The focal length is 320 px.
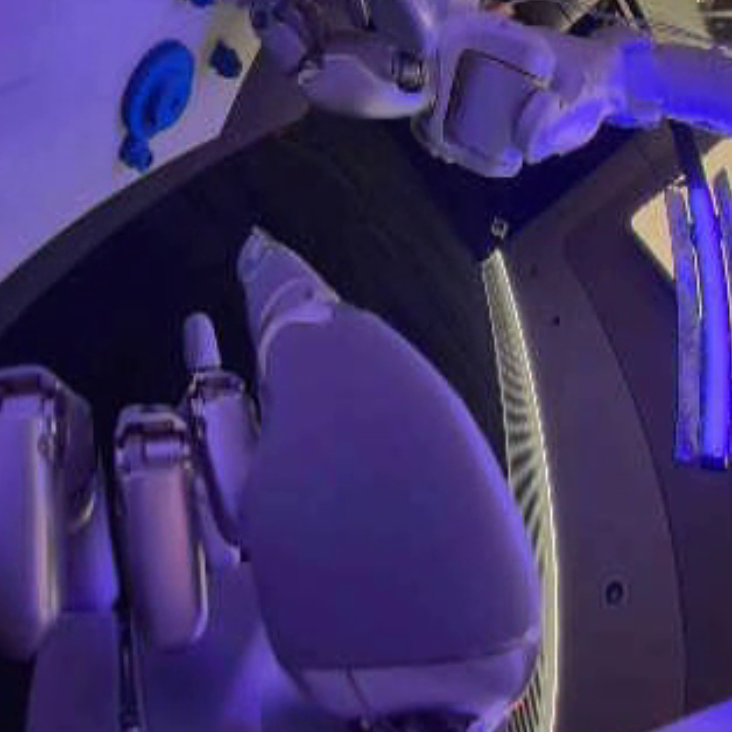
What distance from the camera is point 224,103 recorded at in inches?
10.87

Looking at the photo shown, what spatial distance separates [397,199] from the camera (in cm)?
192.3

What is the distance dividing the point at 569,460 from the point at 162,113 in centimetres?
199.4

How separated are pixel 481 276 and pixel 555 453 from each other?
61.55 inches

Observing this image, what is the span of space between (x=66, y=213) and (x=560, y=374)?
2245 mm

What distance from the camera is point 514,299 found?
2.457m

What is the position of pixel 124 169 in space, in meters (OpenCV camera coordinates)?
(-0.186, -0.133, 0.183)

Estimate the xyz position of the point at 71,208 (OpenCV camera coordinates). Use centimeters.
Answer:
(-20.2, -9.5, 14.5)

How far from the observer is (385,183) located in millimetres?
1880

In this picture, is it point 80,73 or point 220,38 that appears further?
point 220,38

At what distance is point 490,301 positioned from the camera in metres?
2.665

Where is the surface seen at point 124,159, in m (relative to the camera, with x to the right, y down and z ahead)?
(-0.169, -0.127, 0.166)

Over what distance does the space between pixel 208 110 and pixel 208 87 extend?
35mm

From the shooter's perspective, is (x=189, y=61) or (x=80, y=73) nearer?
(x=80, y=73)

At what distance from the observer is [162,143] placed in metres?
0.214

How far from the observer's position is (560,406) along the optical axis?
176.2cm

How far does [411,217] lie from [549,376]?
3.950ft

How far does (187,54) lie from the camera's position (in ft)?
0.490

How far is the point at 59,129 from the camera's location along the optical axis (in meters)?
0.097

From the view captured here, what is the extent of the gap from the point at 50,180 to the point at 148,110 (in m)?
0.076
